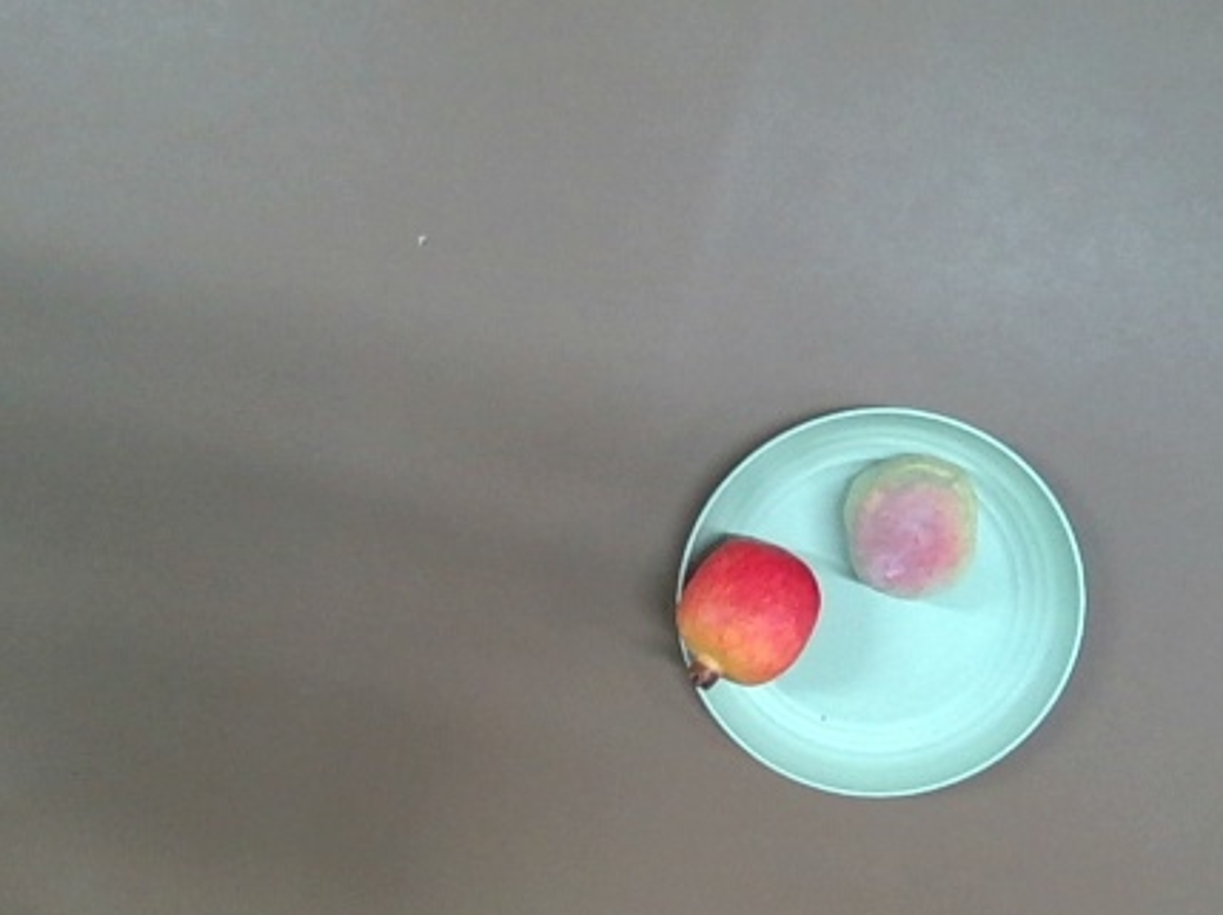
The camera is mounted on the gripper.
Does a leftward nudge carry the pink-and-yellow-green peach-like fruit seen at (907, 511) away from the centre or toward the centre of the image? Toward the centre
Of the two sideways gaps around the pink-and-yellow-green peach-like fruit seen at (907, 511), is the gap to the left border the larger one? Yes
